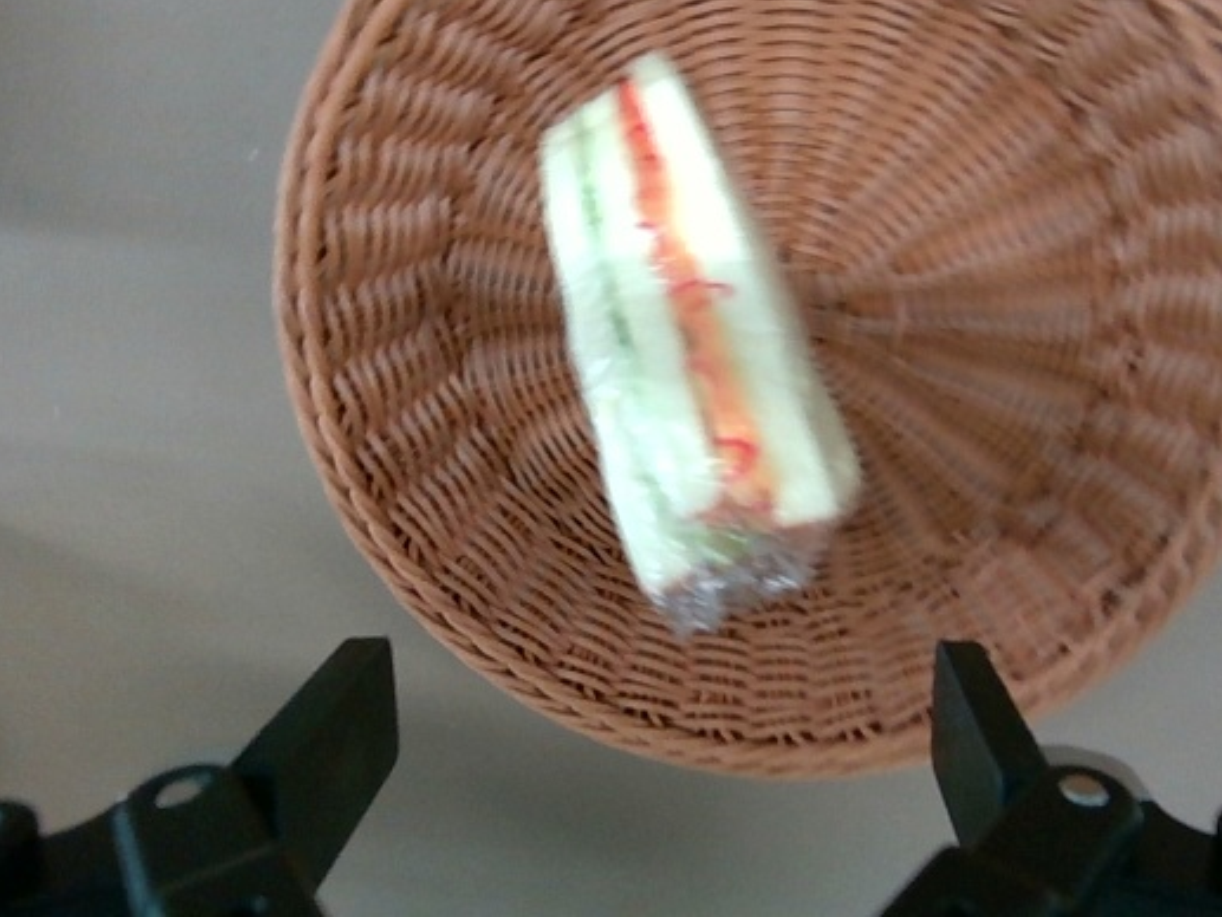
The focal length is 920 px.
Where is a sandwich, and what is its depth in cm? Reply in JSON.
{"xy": [686, 339], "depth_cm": 21.9}
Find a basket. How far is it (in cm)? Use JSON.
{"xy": [1112, 256], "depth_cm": 29.1}
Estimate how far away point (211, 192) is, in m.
0.32
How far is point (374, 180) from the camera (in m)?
0.27
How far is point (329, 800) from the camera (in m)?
0.12
